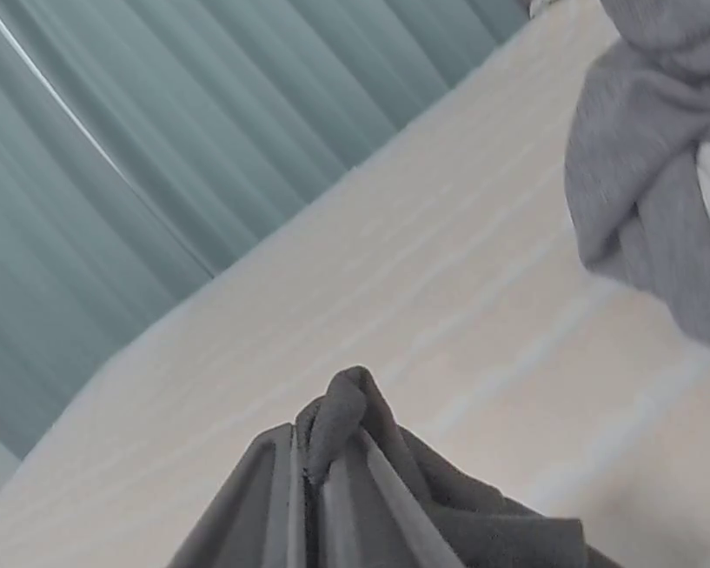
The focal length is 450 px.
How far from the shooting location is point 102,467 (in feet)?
1.812

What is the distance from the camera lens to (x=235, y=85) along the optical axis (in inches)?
48.69

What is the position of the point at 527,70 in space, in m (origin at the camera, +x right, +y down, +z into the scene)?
(0.284, -0.326, 0.646)

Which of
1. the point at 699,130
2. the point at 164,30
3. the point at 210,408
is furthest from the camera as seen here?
the point at 164,30

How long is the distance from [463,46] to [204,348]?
43.88 inches

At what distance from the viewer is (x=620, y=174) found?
21.4 cm

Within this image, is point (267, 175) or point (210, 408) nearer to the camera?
point (210, 408)

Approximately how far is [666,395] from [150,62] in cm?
145.9

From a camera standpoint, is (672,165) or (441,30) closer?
(672,165)

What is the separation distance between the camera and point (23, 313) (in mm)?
1564

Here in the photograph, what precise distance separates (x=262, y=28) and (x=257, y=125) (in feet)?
0.979

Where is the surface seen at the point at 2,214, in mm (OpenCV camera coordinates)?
(-1326, -213, 1377)

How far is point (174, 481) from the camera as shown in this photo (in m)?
0.401

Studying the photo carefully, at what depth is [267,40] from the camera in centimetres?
118.2

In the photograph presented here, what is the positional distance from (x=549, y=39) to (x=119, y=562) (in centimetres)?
92.2

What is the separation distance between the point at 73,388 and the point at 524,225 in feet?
6.518

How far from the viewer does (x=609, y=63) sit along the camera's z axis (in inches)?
9.45

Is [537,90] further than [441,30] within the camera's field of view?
No

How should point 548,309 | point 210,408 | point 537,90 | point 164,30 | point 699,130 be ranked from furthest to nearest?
point 164,30, point 537,90, point 210,408, point 548,309, point 699,130

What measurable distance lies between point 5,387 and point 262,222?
1519 millimetres

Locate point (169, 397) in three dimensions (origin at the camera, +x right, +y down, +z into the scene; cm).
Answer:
(-26.4, 17.1, 62.1)

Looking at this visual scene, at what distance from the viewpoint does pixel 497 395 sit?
0.244 m

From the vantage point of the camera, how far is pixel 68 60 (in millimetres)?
1160
